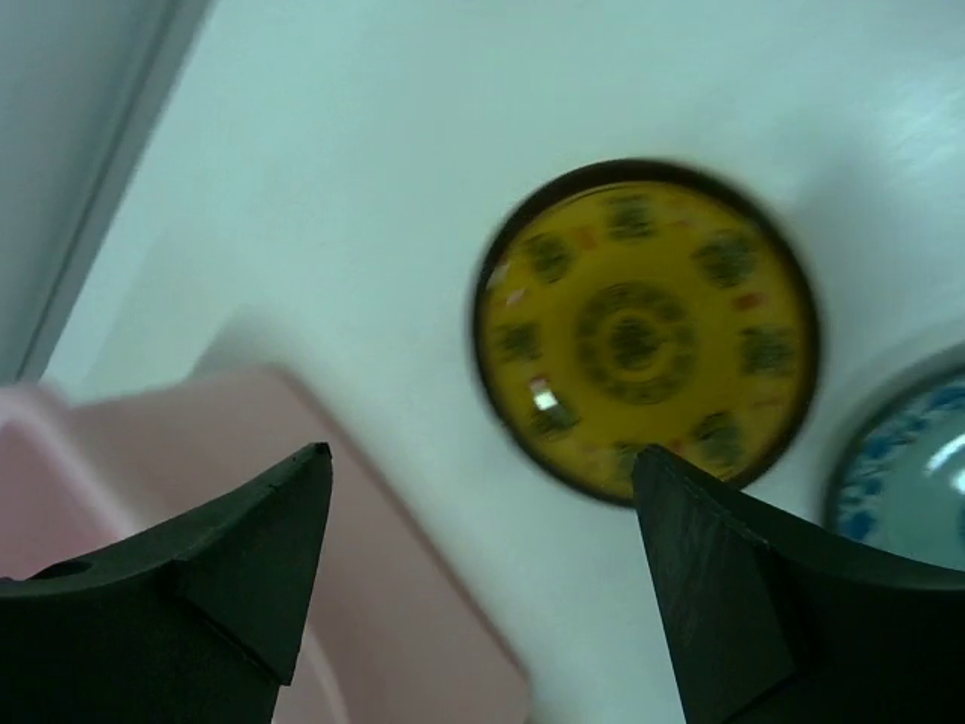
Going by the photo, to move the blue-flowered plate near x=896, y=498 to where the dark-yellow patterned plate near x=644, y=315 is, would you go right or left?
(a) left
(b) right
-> a
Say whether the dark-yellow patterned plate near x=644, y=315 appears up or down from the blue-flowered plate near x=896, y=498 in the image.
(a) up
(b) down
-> a
